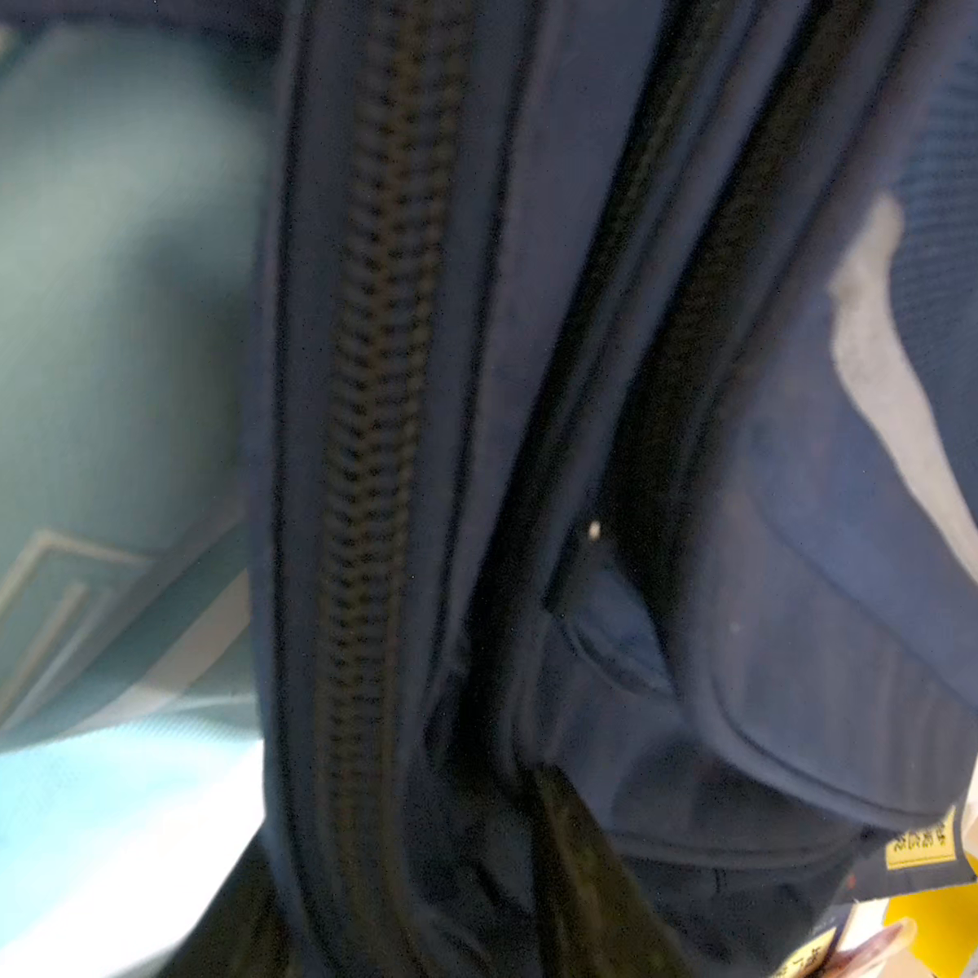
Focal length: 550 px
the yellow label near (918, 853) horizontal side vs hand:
Right.
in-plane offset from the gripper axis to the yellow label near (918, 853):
Right 29.1 centimetres, down 24.2 centimetres.
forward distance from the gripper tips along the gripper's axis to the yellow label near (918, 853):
13.5 centimetres.
